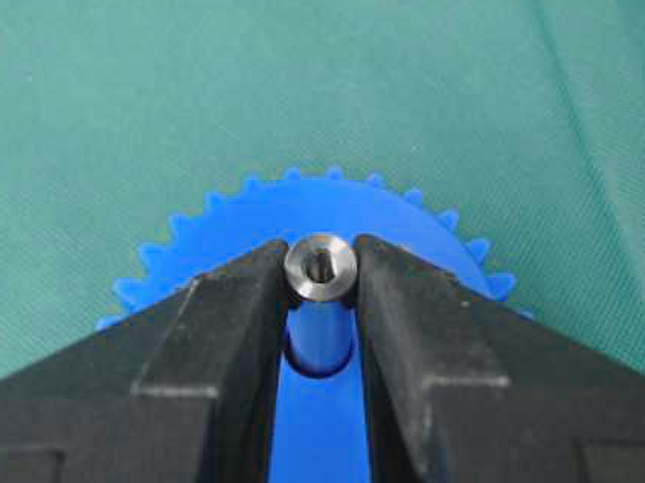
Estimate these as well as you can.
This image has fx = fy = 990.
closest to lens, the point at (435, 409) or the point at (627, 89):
point at (435, 409)
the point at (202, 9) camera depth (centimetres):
24
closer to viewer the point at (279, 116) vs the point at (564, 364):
point at (564, 364)
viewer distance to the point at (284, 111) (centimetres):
23
